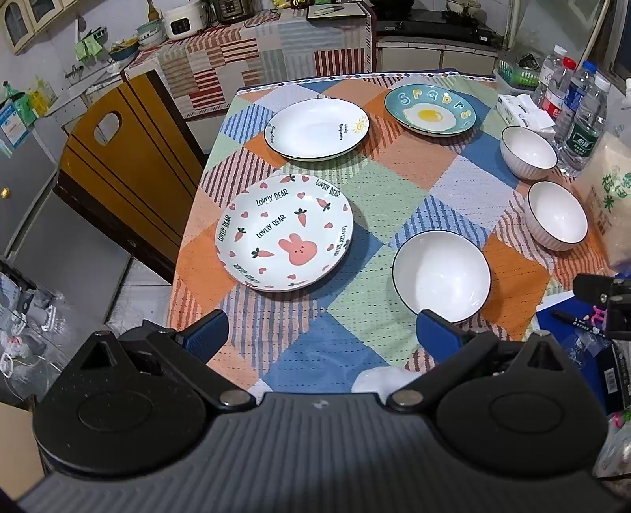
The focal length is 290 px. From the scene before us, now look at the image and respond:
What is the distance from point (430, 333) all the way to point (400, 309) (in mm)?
239

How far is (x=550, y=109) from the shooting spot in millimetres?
447

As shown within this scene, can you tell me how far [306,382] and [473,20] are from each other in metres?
1.862

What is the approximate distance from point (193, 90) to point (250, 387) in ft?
5.135

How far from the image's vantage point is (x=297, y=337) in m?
0.349

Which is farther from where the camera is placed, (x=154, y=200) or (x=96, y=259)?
(x=96, y=259)

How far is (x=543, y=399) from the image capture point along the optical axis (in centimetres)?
4.7

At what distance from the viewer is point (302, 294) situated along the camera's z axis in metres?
0.380

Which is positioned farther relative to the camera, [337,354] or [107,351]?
[337,354]

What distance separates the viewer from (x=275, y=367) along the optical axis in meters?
0.330

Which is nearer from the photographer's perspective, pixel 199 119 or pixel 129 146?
pixel 129 146

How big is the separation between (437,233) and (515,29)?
1.312 metres

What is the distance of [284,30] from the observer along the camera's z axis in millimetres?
1123

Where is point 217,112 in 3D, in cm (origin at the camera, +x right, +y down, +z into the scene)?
(-57.4, -74.8, 149.8)

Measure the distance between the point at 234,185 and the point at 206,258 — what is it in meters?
0.153

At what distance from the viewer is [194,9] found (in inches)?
43.15

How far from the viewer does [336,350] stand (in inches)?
13.17

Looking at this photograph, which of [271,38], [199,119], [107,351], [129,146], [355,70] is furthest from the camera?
[199,119]

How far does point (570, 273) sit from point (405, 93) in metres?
0.504

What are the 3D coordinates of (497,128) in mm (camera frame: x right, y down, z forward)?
(397, -256, 528)

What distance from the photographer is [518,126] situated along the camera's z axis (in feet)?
1.440

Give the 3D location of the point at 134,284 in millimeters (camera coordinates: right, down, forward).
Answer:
(-963, 213, 1315)

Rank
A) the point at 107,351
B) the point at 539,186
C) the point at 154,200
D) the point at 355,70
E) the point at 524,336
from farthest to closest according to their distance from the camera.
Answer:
1. the point at 355,70
2. the point at 154,200
3. the point at 539,186
4. the point at 524,336
5. the point at 107,351
